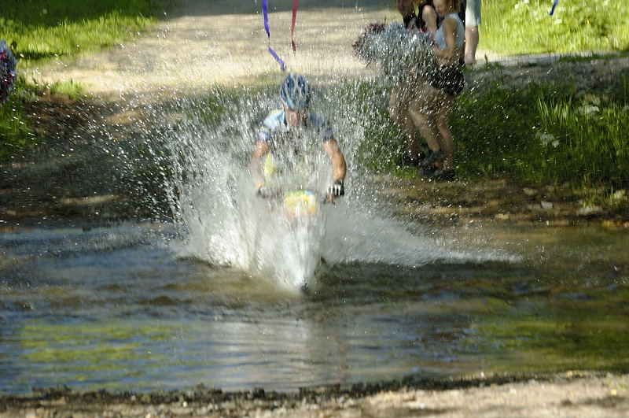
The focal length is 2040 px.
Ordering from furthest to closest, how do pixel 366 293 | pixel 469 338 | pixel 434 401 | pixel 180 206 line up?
1. pixel 180 206
2. pixel 366 293
3. pixel 469 338
4. pixel 434 401

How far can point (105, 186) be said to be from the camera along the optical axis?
1956 centimetres

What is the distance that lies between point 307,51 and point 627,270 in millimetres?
17596

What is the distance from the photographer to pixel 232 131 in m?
23.3

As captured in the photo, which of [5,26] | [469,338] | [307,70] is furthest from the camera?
[5,26]

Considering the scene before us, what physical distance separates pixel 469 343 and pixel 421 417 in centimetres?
288

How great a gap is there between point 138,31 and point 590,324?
24354 mm

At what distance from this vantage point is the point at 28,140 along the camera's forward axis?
22016 millimetres

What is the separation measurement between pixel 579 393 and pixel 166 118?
15790 millimetres

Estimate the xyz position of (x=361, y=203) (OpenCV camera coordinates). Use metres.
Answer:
(0.41, -0.05, 18.05)

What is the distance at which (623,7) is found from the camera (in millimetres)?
30719

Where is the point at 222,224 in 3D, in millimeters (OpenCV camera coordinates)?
(-701, 120, 15609)

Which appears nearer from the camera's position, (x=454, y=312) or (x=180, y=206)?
(x=454, y=312)

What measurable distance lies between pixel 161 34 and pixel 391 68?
15175mm

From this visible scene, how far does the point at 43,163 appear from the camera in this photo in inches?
821

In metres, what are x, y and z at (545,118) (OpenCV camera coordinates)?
(2.29, -0.90, 20.22)

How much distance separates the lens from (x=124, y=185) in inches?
773

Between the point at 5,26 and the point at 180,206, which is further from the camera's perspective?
the point at 5,26

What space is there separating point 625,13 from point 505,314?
62.5 feet

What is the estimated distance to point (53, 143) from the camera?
22187 mm

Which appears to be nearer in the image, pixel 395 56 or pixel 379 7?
pixel 395 56

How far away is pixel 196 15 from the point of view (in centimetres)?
3959

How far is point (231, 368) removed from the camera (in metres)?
10.0
